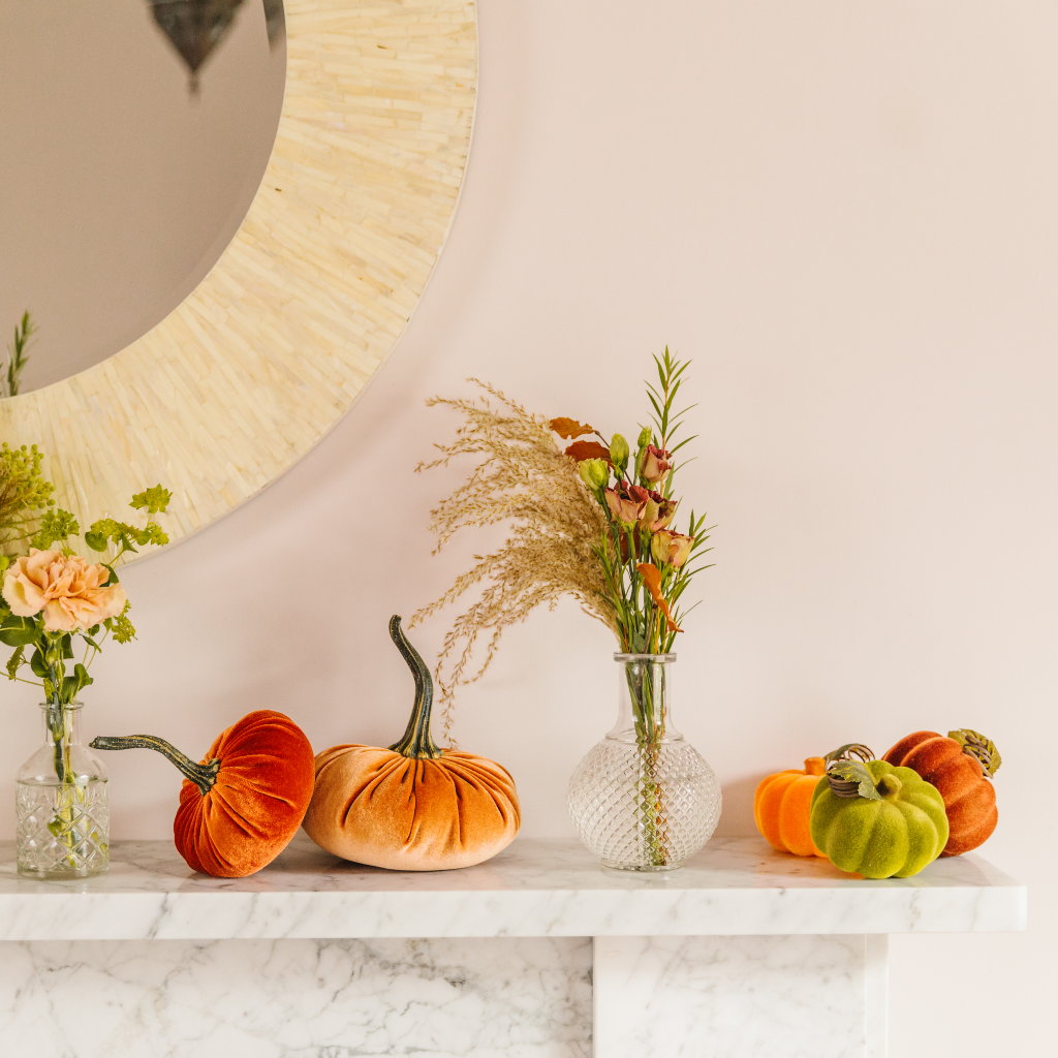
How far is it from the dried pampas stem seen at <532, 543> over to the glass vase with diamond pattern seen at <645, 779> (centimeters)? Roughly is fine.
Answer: about 17 centimeters
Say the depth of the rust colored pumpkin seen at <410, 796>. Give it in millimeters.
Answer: about 1005 millimeters
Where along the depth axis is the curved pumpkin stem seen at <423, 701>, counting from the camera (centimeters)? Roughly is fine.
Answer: about 104 centimeters
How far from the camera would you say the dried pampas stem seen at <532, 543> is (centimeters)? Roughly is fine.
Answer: about 104 centimeters
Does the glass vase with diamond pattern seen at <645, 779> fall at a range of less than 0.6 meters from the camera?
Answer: no
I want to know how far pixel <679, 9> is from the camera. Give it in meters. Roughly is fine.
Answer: about 1.14 meters
